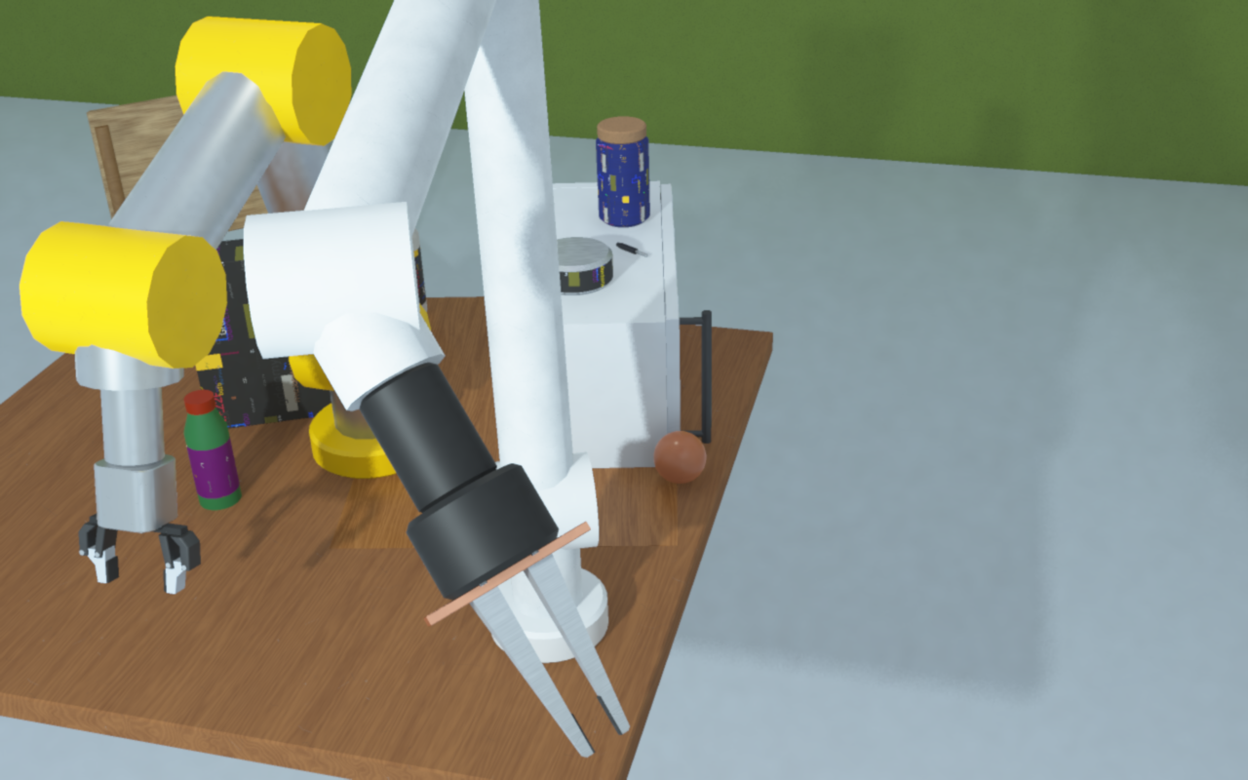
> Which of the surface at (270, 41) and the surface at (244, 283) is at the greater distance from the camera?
The surface at (244, 283).
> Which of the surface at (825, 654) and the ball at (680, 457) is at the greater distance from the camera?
The surface at (825, 654).
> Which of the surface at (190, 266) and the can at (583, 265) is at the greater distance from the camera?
The can at (583, 265).
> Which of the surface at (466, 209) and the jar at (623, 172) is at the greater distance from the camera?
The surface at (466, 209).
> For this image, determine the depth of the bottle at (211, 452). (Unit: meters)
1.42 metres.
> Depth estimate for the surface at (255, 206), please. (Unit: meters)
3.02 metres.
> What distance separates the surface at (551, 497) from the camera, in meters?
1.17 metres.
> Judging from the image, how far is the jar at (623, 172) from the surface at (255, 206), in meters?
1.65 metres.
